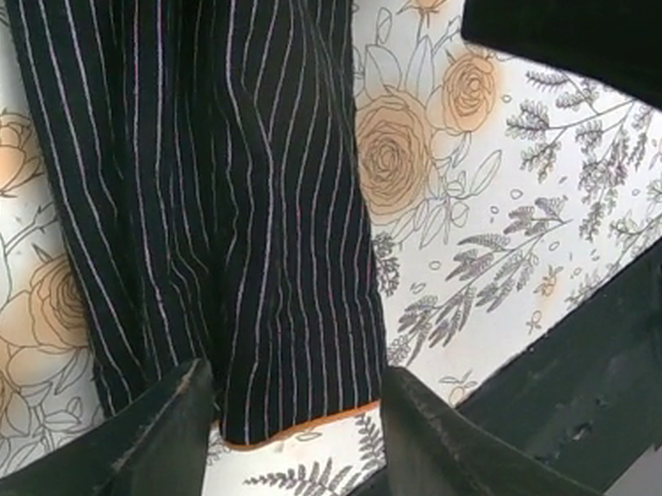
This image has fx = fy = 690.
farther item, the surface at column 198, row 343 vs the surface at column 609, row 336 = surface at column 609, row 336
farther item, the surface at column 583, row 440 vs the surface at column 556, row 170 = surface at column 583, row 440
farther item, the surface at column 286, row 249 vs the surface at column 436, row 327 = surface at column 436, row 327
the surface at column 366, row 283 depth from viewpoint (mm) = 193
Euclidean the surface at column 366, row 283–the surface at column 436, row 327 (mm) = 74
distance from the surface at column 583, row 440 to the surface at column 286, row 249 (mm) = 238
